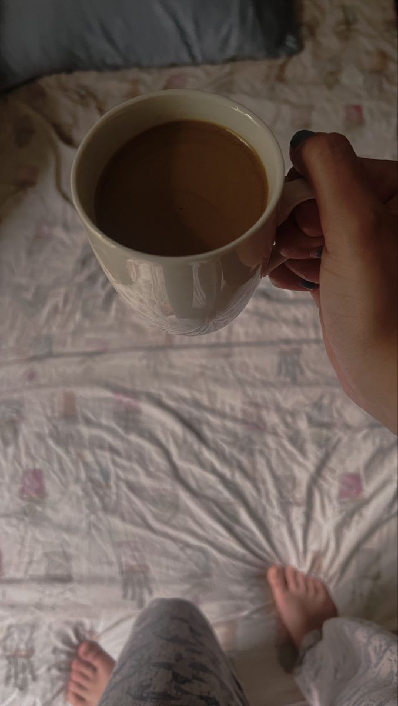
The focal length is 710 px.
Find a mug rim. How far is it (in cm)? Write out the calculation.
Position in the image: (179, 257)
Edge pixels: (70, 187), (282, 166)
Size in pixels = √((282 - 70)² + (187 - 166)²) = 213 px
Physical size ≈ 8.2 cm
Depth = focal length · physical size / size in pixels = 710 · 8.2 / 213 = 27.3 cm
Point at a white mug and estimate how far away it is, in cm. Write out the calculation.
Position in the image: (200, 274)
Edge pixels: (160, 92), (208, 331)
Size in pixels = √((208 - 160)² + (331 - 92)²) = 244 px
Physical size ≈ 10.1 cm
Depth = focal length · physical size / size in pixels = 710 · 10.1 / 244 = 29.4 cm
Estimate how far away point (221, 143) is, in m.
0.312
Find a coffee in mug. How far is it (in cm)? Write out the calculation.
Position in the image: (181, 189)
Edge pixels: (95, 206), (264, 173)
Size in pixels = √((264 - 95)² + (206 - 173)²) = 172 px
Physical size ≈ 7.5 cm
Depth = focal length · physical size / size in pixels = 710 · 7.5 / 172 = 31.0 cm
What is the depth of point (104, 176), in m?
0.308
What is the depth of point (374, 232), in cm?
31.1
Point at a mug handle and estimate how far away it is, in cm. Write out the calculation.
Position in the image: (285, 210)
Edge pixels: (267, 274), (300, 179)
Size in pixels = √((300 - 267)² + (274 - 179)²) = 101 px
Physical size ≈ 4.2 cm
Depth = focal length · physical size / size in pixels = 710 · 4.2 / 101 = 29.5 cm
